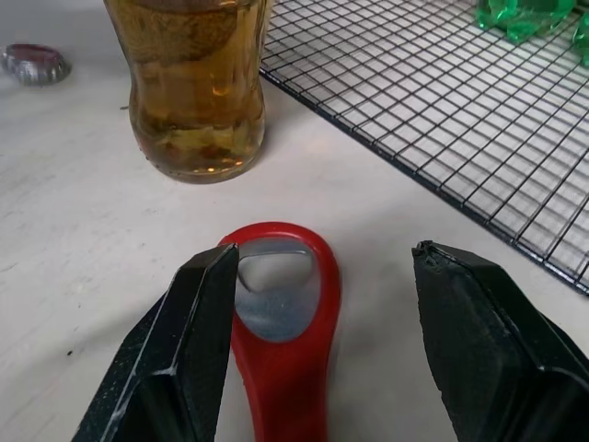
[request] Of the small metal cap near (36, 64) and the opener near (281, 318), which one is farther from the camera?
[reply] I think the small metal cap.
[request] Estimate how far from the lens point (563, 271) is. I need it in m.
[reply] Point (563, 271) sits about 0.140 m away.
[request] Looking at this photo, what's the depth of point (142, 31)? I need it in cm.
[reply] I'd say 10.9 cm.
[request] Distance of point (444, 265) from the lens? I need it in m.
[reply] 0.084 m or so.
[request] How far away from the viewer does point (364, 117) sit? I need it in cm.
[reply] Looks like 18.7 cm.
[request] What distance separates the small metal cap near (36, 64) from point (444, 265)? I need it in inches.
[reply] About 8.2 in, straight-line.
